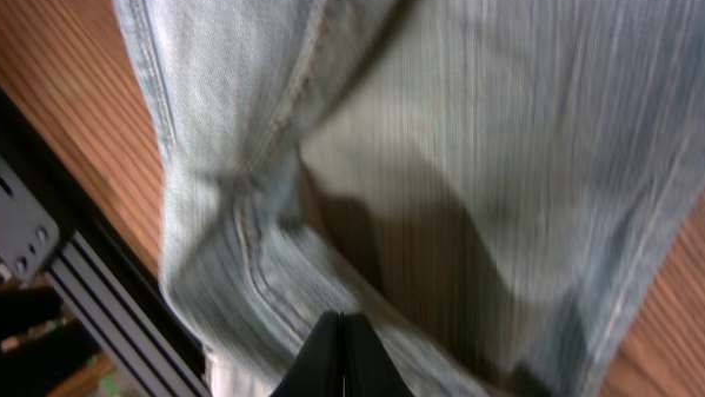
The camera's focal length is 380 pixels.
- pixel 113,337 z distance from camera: 24.6 cm
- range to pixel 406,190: 15.7 cm
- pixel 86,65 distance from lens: 20.1 cm
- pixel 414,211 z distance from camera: 15.8 cm
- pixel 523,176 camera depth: 14.2 cm
